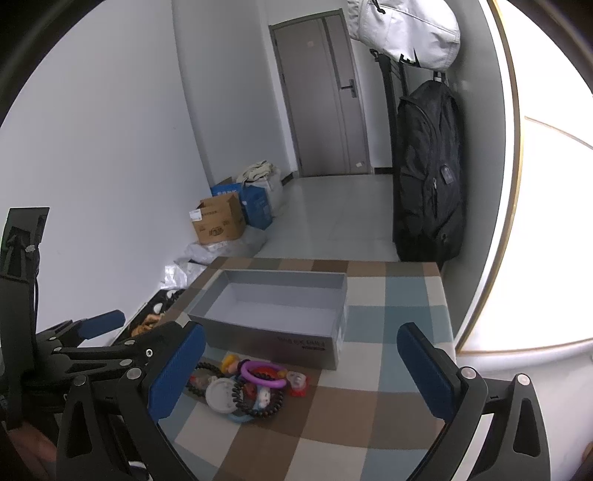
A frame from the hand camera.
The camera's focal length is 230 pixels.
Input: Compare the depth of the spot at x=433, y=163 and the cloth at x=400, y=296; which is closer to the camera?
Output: cloth at x=400, y=296
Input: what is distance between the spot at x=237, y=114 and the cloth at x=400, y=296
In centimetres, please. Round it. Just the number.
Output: 184
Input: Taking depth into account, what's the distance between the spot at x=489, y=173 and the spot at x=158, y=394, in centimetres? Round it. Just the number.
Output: 45
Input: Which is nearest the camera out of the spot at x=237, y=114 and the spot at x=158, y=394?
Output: spot at x=158, y=394
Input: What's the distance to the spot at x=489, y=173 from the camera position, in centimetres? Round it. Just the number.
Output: 27
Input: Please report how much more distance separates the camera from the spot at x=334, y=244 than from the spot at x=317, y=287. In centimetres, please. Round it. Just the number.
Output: 96
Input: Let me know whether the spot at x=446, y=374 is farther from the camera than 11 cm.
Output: No
